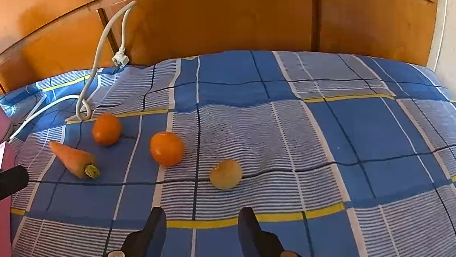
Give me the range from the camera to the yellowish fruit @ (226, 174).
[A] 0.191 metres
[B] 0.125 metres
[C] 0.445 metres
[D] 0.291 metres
[A] 0.191 metres

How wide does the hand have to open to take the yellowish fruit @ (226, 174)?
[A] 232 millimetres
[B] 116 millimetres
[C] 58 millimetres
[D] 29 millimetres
[D] 29 millimetres

